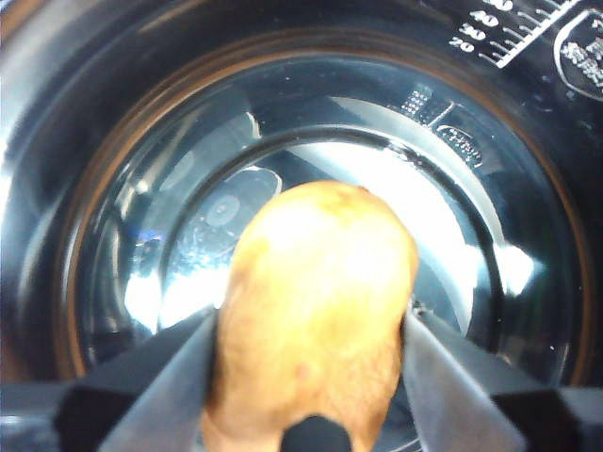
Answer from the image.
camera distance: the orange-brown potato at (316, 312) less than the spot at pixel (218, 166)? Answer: Yes.
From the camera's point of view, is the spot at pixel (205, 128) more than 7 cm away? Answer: Yes.
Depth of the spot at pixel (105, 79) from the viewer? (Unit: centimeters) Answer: Roughly 11.9 cm.
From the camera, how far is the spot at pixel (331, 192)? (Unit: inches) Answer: Roughly 4.5 in.
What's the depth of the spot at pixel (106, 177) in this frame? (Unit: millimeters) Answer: Roughly 144 mm.
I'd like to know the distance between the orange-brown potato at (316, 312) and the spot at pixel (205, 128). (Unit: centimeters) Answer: Roughly 9.0 cm.
